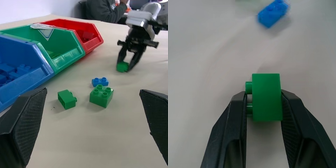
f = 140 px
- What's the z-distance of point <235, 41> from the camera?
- 13.6 cm
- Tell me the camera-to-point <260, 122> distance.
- 9.9 cm
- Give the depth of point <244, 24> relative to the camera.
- 14.2 cm
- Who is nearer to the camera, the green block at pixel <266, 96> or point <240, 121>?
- Point <240, 121>
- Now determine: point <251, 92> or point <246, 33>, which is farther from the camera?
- Point <246, 33>
